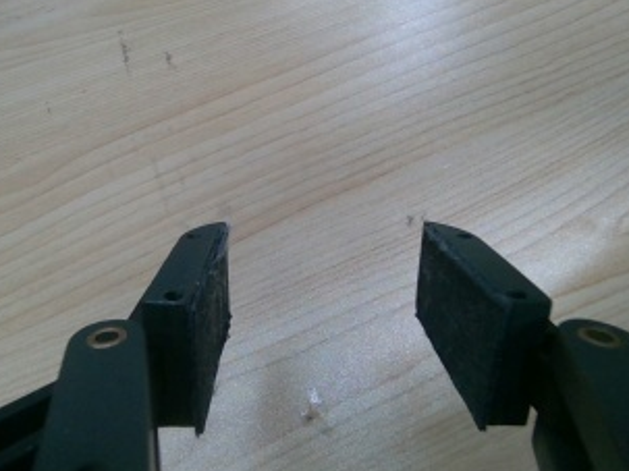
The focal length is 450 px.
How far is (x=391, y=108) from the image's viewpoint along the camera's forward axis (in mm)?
193

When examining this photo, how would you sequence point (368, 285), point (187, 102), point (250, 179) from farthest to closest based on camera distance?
point (187, 102), point (250, 179), point (368, 285)

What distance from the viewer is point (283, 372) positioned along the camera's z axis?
14.1 centimetres

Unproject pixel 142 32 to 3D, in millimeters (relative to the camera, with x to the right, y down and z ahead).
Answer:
(-93, -110, 235)

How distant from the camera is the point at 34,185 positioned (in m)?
0.19

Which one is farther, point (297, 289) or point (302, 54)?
point (302, 54)

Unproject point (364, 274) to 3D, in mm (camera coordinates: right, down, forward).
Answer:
(17, 13, 156)

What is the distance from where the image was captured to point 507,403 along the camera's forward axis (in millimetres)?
79

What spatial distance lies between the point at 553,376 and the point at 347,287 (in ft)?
0.28

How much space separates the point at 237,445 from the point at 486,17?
8.39 inches

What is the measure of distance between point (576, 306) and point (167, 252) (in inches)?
5.43

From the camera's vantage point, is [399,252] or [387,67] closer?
[399,252]

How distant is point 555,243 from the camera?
0.514 ft

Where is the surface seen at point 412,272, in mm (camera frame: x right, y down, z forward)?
(32, 13, 155)

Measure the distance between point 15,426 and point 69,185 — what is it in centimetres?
14.8

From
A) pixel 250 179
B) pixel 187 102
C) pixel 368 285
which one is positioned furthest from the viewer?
pixel 187 102

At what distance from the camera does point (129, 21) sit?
0.24 m

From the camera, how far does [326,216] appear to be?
0.553 feet

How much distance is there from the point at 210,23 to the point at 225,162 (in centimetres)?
9.7

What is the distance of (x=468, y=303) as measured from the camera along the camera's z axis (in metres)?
0.09

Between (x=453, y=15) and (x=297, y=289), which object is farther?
(x=453, y=15)

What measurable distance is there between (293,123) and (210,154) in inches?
1.49

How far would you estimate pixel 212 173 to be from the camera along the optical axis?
0.18 meters
